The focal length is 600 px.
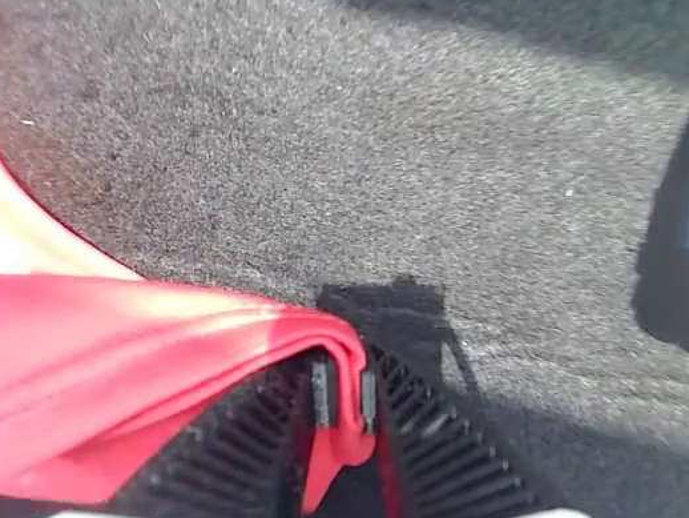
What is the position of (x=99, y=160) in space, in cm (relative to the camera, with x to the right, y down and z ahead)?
(-6.9, -2.8, 17.7)

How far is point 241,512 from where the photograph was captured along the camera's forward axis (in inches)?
3.36

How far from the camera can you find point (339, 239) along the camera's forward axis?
0.584 ft

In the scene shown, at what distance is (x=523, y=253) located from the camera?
0.176 meters

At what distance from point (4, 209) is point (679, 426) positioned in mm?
212

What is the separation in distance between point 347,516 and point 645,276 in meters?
0.126

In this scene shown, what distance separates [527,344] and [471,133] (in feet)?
0.221

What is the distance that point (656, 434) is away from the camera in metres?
0.189

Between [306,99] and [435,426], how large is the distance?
0.102m

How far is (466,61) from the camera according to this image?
0.532 ft

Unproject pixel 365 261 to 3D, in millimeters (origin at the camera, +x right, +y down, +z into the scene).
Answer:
(6, 1, 180)

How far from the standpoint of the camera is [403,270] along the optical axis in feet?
0.589

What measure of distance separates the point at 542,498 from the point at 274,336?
6.7 centimetres

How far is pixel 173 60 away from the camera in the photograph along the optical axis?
0.551 ft

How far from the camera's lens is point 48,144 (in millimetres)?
176

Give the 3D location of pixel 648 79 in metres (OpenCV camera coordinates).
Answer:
(0.083, -0.049, 0.159)

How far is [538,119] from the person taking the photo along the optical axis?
0.541 ft

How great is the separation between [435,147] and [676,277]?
0.272 feet
